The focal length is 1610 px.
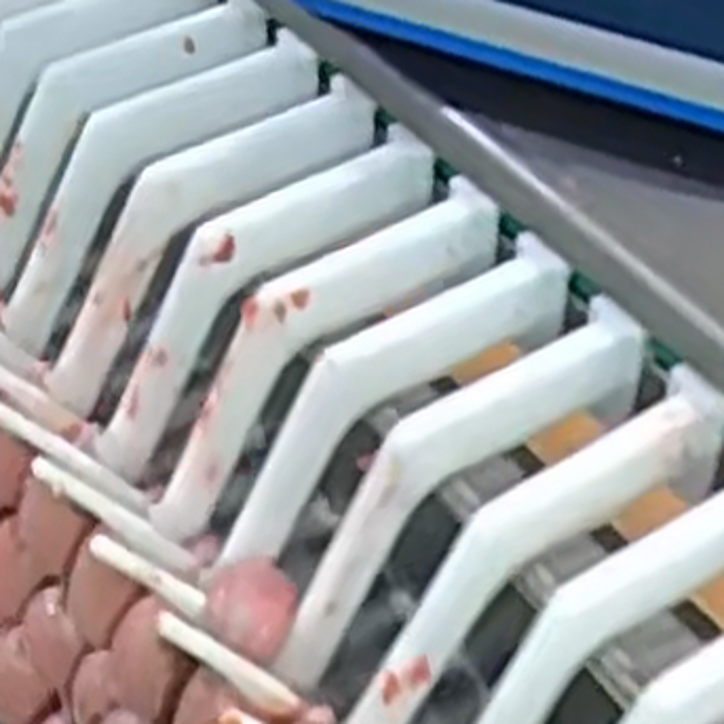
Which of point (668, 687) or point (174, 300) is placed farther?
point (174, 300)

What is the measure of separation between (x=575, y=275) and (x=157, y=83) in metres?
0.188

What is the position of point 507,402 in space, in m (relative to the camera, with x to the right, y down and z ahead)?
(0.046, 0.013, 0.511)

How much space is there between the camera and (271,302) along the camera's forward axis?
21.10 inches

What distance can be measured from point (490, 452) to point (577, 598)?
7.3cm

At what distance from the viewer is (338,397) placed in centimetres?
52.9

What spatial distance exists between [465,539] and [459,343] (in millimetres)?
83

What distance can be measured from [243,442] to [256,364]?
35 mm

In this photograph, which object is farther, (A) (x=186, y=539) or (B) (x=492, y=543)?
(A) (x=186, y=539)

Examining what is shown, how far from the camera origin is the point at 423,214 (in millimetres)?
569

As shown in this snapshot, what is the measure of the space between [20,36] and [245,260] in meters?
0.156

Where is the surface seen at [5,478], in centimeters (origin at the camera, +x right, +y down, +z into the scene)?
(-13.9, 4.5, 63.7)

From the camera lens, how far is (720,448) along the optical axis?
515 mm

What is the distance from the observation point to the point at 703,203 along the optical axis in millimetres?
555

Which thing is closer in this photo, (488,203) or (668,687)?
(668,687)

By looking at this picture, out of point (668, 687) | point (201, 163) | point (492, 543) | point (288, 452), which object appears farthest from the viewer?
point (201, 163)

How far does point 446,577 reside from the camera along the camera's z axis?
484mm

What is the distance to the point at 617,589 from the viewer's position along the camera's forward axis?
1.518ft

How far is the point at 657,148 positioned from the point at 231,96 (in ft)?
0.537

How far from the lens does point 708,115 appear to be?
56.2cm

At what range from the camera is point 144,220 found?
1.934ft

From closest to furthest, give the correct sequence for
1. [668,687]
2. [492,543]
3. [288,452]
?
1. [668,687]
2. [492,543]
3. [288,452]

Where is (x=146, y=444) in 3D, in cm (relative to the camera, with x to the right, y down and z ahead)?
(-7.8, 3.0, 59.2)
